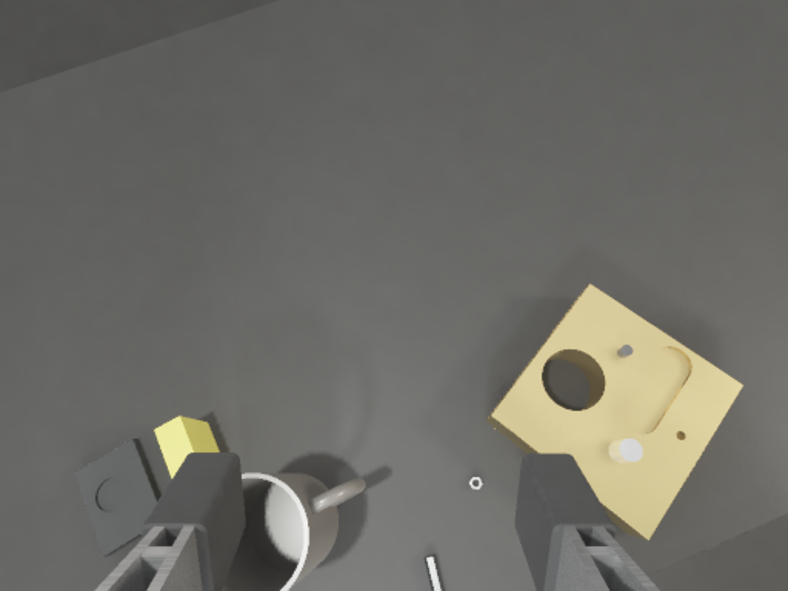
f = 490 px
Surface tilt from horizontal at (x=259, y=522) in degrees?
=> 0°
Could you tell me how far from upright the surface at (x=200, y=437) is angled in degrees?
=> 0°
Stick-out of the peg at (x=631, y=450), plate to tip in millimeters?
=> 24 mm
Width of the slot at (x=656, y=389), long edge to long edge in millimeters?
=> 31 mm
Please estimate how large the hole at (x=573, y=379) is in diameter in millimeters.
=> 52 mm
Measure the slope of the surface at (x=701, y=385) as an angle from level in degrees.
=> 0°
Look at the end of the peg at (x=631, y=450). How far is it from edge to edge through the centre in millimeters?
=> 17 mm
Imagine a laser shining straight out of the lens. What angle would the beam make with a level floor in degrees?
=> 70°
